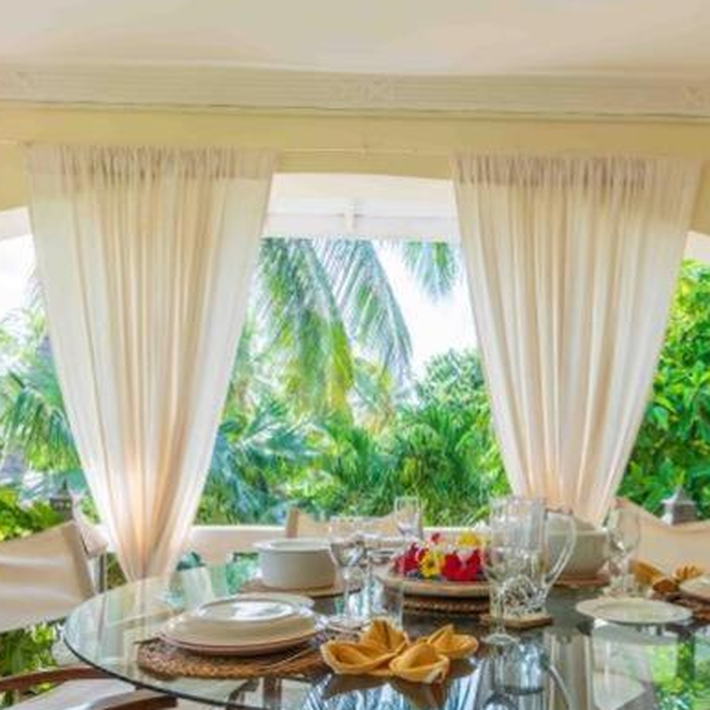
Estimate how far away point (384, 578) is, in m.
2.04
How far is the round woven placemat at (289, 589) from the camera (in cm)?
200.6
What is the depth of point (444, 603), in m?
1.82
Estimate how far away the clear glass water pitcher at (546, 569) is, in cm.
173.5
